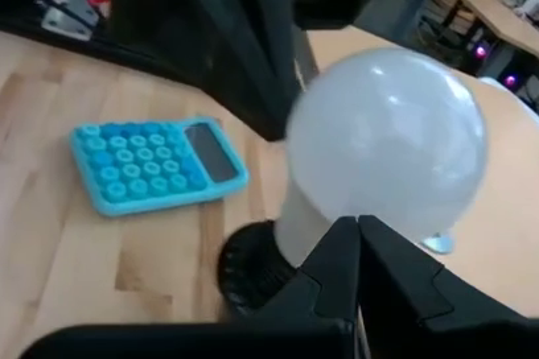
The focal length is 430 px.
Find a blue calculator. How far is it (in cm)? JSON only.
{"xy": [156, 164], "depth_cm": 42.2}
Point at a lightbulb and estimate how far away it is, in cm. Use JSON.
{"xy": [385, 128], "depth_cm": 11.1}
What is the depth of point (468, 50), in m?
3.46
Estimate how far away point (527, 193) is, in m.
0.88
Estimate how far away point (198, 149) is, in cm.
47.7
